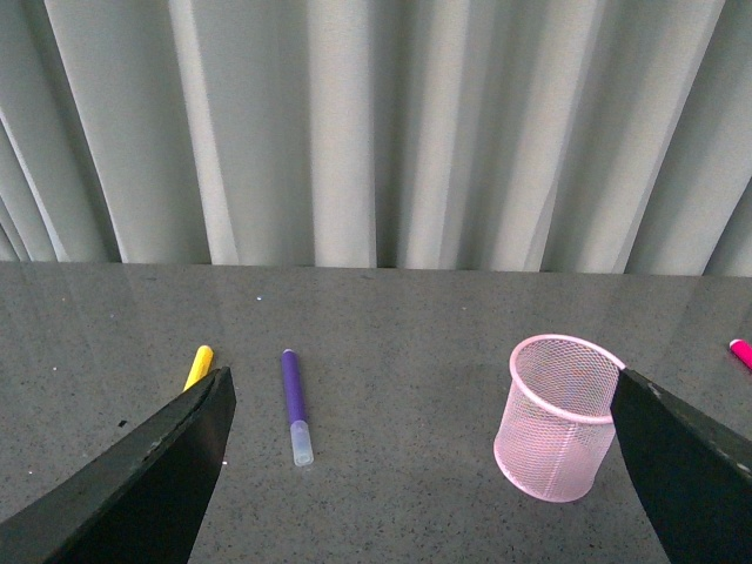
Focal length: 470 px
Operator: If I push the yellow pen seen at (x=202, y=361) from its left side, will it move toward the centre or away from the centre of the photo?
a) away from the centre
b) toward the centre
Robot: b
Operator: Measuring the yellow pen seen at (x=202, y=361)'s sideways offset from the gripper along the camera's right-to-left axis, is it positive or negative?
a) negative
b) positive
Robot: b
